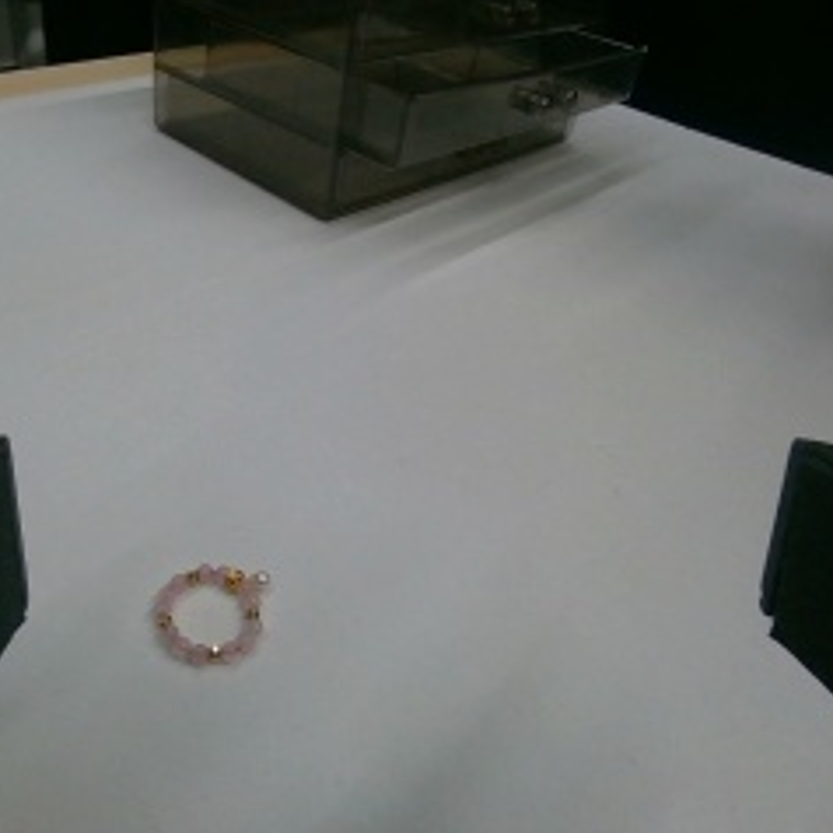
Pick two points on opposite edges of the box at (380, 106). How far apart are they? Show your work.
Physical size ≈ 26.8 cm
Edge pixels: (155, 106), (600, 106)
Apparent size = 600 - 155 = 445 px
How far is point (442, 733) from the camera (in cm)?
17.5
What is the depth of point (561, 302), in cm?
33.4
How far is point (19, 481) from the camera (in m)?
0.214
